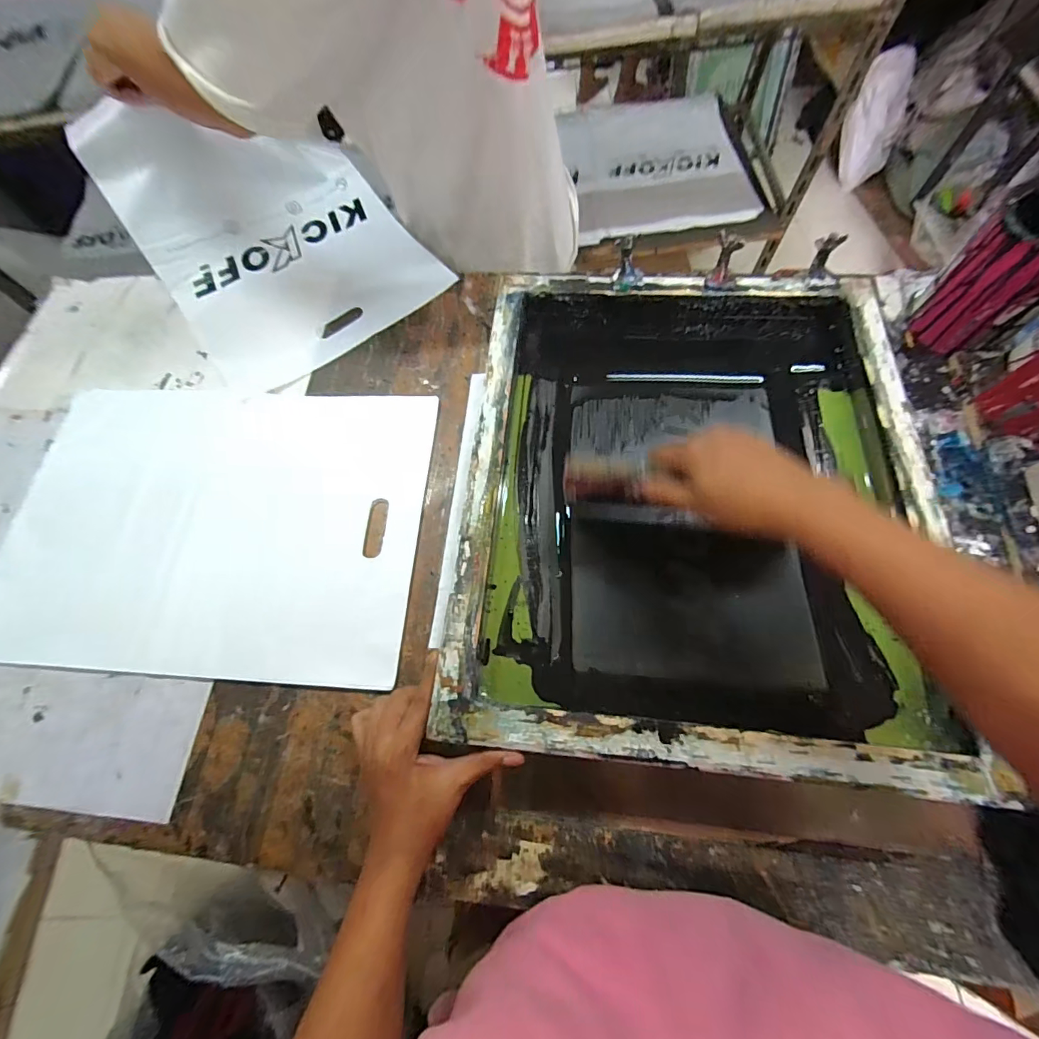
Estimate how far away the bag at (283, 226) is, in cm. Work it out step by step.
Opposite edges: (106, 96), (293, 383)
True span: about 48.2 cm
Apparent span = sqrt((293 - 106)^2 + (383 - 96)^2) = 343 px
Focal length: about 460 px
Depth = focal length * true span / apparent span = 460 * 48.2 / 343 = 64.6 cm
